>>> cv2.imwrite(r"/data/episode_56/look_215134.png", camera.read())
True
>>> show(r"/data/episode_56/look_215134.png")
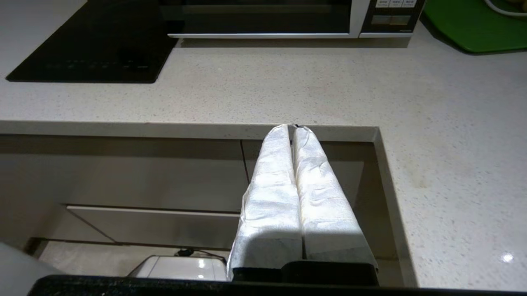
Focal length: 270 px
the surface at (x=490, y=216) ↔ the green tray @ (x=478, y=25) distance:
46.0 cm
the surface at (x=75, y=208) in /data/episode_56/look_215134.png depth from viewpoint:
79.3 cm
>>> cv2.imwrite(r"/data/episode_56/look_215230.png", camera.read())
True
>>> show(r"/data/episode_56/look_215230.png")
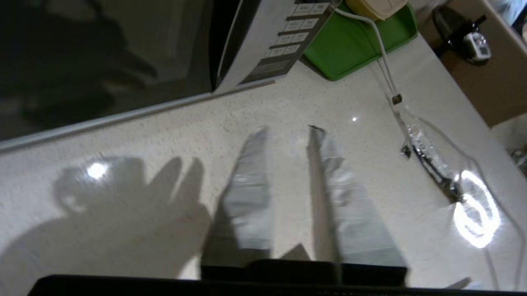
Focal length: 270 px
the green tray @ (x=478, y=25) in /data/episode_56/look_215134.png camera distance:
55.9 cm
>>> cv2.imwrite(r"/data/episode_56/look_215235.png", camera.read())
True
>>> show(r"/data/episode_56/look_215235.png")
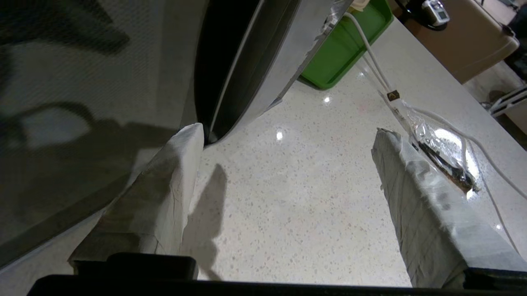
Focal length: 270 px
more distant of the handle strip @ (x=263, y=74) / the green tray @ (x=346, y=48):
the green tray
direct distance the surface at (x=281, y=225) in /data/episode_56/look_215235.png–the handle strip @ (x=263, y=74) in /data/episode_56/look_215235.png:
18.5 cm
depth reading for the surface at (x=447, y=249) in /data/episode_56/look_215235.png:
7.5 cm
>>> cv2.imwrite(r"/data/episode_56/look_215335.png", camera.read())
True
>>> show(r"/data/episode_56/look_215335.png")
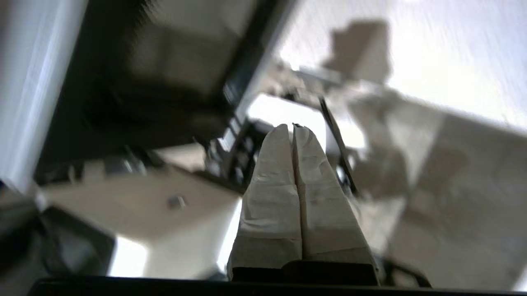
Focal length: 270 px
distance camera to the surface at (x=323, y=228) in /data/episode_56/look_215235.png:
30.9 cm
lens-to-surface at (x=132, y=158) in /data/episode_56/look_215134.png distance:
54.9 cm
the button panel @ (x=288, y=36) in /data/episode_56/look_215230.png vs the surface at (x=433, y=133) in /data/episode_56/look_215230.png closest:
the button panel @ (x=288, y=36) in /data/episode_56/look_215230.png
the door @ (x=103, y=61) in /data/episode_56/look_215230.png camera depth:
19.7 cm
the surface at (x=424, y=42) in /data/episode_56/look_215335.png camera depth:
31.8 cm
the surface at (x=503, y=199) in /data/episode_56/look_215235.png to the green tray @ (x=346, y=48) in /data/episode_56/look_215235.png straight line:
40.2 cm
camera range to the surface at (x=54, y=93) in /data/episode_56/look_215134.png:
50.7 cm
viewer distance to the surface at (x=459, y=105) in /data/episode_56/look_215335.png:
31.5 cm
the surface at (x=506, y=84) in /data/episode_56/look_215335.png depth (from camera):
29.9 cm
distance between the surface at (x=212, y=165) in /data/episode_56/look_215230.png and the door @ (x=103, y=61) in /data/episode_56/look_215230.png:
15.3 cm
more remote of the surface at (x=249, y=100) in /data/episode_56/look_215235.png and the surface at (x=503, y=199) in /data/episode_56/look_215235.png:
the surface at (x=503, y=199) in /data/episode_56/look_215235.png
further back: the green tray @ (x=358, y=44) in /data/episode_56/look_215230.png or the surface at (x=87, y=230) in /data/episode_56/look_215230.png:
the green tray @ (x=358, y=44) in /data/episode_56/look_215230.png
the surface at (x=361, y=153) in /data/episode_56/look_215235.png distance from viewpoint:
38.6 cm
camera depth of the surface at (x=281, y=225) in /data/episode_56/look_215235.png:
28.6 cm
